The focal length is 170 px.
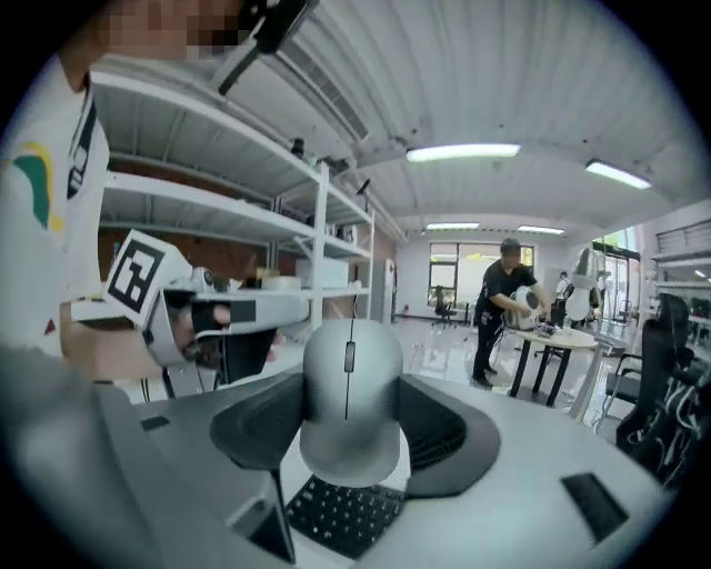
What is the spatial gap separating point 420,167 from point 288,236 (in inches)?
89.73

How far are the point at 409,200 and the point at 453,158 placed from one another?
1.406 metres

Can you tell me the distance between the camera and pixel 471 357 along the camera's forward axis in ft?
7.516

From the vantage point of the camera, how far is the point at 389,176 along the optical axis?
2419mm

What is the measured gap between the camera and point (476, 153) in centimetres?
122.9

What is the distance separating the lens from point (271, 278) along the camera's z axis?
1115 mm

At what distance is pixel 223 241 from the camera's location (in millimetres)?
1111

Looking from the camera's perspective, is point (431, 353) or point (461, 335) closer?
point (431, 353)

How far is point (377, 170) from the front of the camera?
229.7cm

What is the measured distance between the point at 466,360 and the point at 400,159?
9.737 ft

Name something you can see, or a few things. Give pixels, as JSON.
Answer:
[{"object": "person", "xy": [503, 299]}, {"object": "mouse", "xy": [349, 395]}]

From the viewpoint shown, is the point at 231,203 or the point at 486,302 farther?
the point at 486,302

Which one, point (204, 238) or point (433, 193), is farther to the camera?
point (433, 193)

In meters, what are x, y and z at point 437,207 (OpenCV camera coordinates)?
(1.799, -1.828, 3.204)

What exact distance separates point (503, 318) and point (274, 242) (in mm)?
2368

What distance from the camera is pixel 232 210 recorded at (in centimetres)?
62.9

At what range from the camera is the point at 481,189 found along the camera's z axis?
7.523ft

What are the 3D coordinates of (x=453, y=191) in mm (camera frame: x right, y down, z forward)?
(1838, -1843, 2569)
